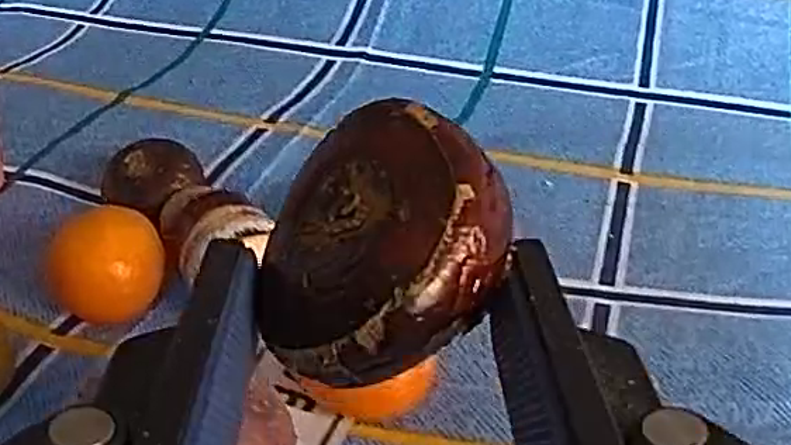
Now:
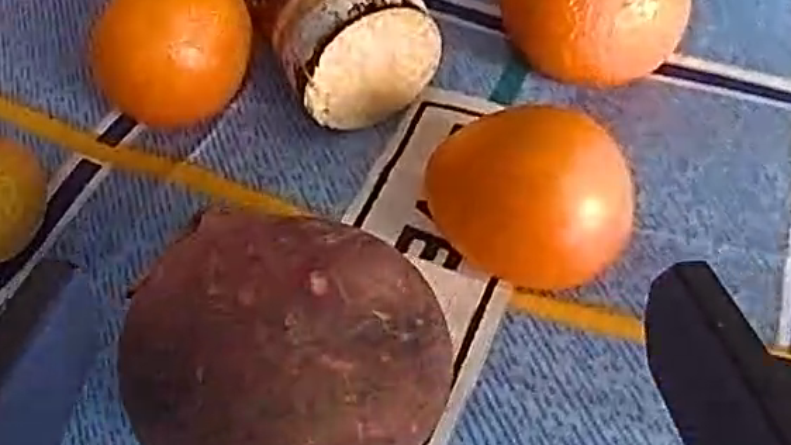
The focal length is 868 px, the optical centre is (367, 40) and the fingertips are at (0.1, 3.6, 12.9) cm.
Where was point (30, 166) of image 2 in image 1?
[1, 344]
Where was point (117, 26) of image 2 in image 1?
[65, 247]
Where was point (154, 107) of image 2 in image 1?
[93, 308]
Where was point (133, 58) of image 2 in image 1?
[77, 270]
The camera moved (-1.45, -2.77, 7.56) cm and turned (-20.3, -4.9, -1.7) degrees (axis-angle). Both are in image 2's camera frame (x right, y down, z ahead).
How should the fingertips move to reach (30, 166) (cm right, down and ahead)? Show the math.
In image 1: (1, 344)
Lens distortion: too large to triangulate
Depth: about 16.6 cm
Right of the camera: about -6.9 cm
Down from the camera: about 2.6 cm
Offset = (right, down, depth) - fingertips = (-6.9, 2.6, 16.6) - (0.1, 3.6, 12.9) = (-7.0, -1.0, 3.7) cm
If I closed now, would that point be between the fingertips? no
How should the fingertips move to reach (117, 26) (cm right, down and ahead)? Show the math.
In image 1: (65, 247)
Lens distortion: too large to triangulate
Depth: about 18.5 cm
Right of the camera: about -5.5 cm
Down from the camera: about -0.3 cm
Offset = (right, down, depth) - fingertips = (-5.5, -0.3, 18.5) - (0.1, 3.6, 12.9) = (-5.6, -3.9, 5.6) cm
If I closed now, would that point be between the fingertips? no
